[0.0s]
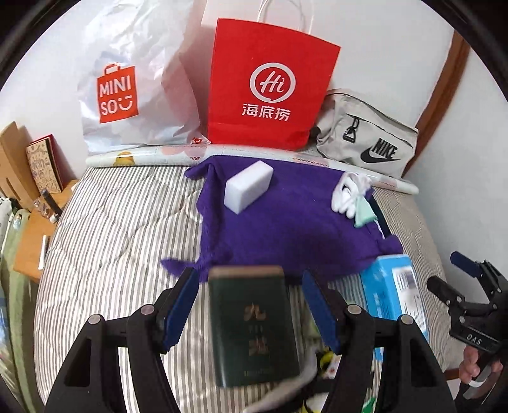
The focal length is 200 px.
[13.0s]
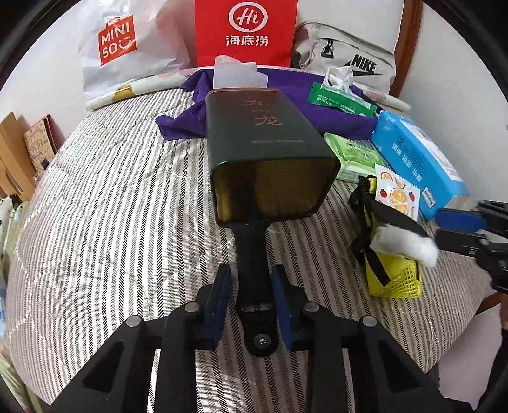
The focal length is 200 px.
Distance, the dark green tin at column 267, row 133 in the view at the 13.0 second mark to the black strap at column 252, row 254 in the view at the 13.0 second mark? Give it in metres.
0.078 m

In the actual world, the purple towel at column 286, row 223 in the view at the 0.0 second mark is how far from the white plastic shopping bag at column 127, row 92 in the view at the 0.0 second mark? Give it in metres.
0.338 m

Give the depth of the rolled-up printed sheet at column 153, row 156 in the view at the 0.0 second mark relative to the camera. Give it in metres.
0.309 m

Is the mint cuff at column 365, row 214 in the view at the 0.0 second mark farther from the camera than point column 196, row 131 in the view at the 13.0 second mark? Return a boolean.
true

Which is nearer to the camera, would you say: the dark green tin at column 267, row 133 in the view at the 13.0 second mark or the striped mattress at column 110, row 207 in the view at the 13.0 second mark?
the dark green tin

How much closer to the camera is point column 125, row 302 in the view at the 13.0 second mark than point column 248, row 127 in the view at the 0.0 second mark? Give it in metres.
0.264 m

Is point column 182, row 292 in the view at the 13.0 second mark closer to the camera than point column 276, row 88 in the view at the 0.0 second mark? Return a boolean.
true

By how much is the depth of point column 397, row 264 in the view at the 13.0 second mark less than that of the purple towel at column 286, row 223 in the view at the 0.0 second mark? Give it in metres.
0.200 m

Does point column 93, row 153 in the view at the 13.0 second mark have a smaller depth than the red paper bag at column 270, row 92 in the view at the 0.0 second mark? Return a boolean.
true

